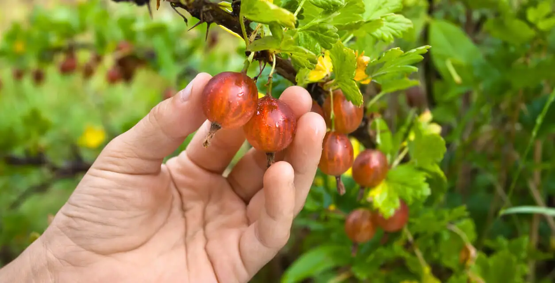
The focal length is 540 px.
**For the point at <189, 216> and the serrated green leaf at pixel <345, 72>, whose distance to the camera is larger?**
point at <189, 216>

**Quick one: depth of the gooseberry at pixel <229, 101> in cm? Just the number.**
20.9

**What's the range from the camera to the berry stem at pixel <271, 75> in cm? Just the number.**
22.1

